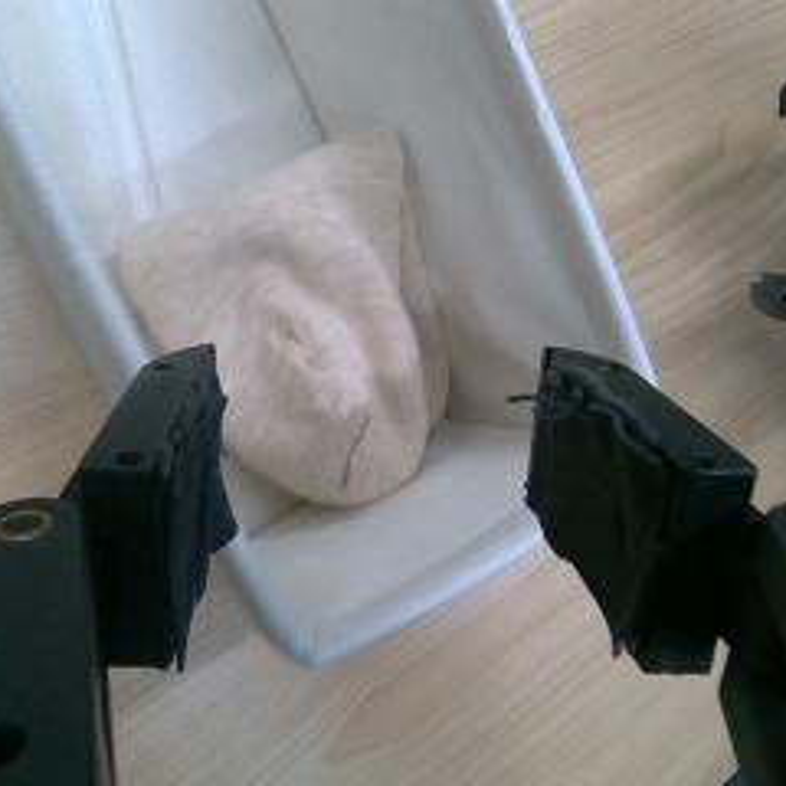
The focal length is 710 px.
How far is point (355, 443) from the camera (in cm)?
19.3
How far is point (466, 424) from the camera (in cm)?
22.2
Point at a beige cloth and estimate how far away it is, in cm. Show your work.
Pixel: (276, 273)
Opposite edges: (251, 188), (381, 492)
Apparent size = sqrt((381 - 251)^2 + (492 - 188)^2) = 331 px
Real size ≈ 8.9 cm
Distance from the camera = focal length * real size / apparent size = 710 * 8.9 / 331 = 19.1 cm
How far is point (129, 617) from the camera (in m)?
0.079
